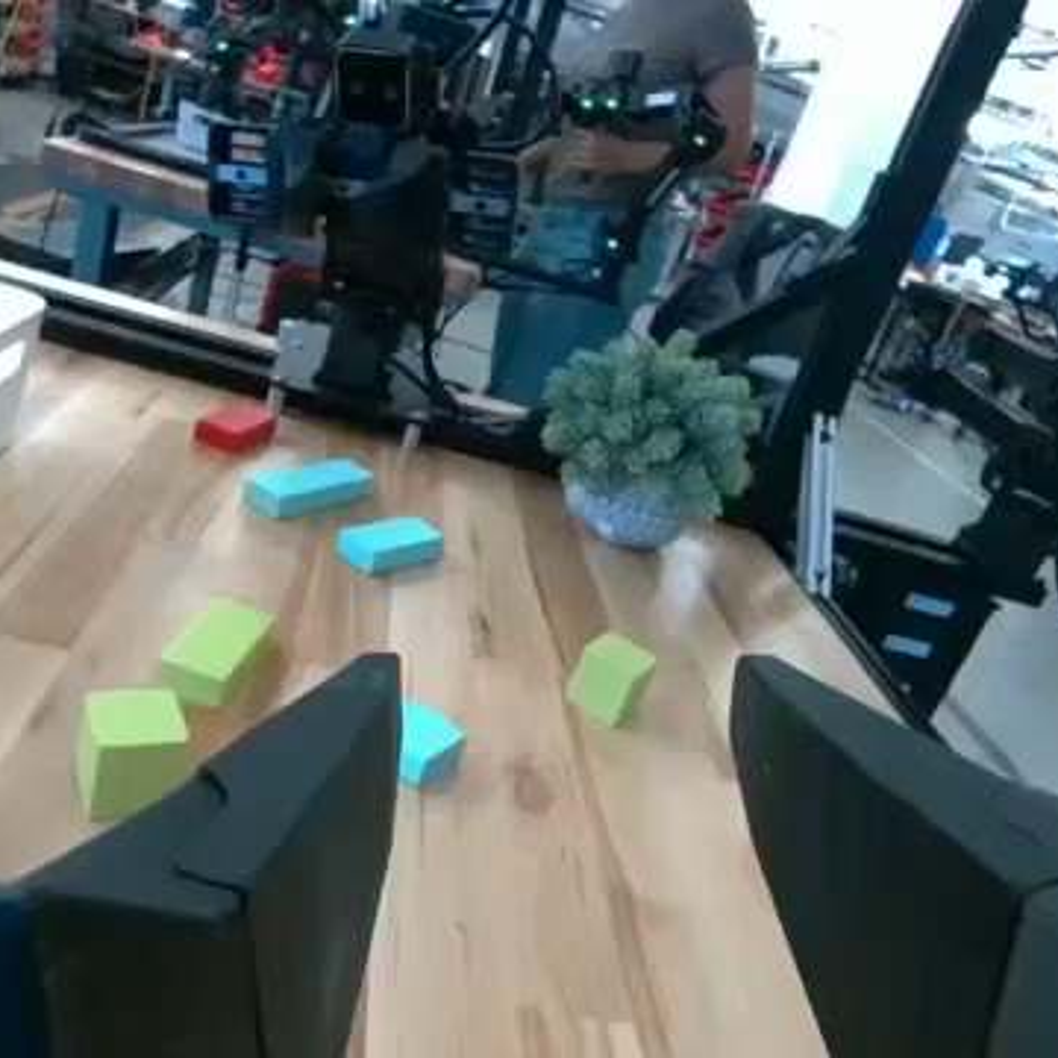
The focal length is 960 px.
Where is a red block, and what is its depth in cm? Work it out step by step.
Pixel: (239, 427)
Opposite edges: (195, 429), (274, 429)
Span in pixels = 274 - 195 = 79 px
Physical span ≈ 5.5 cm
Distance from the camera = focal length · physical span / span in pixels = 960 · 5.5 / 79 = 66.8 cm
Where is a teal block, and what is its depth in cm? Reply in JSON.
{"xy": [304, 489], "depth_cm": 57.4}
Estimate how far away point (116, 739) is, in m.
0.313
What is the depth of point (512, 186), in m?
0.559
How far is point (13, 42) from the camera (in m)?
4.569
